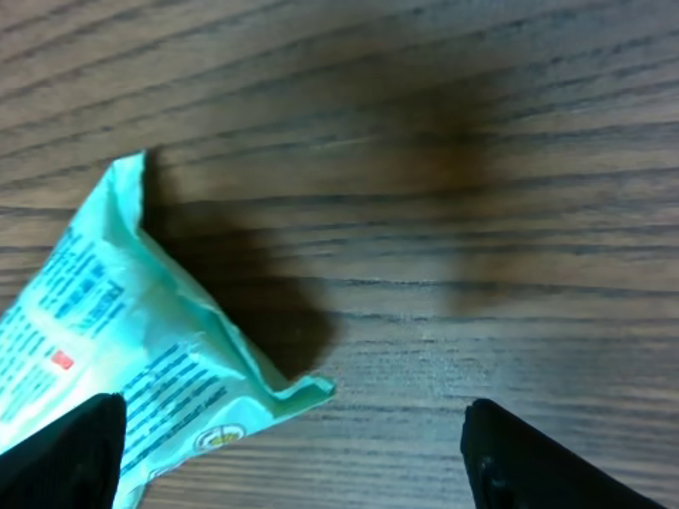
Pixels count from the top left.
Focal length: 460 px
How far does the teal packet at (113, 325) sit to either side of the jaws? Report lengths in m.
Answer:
About 0.045 meters left, I think.
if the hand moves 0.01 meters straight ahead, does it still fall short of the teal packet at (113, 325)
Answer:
yes
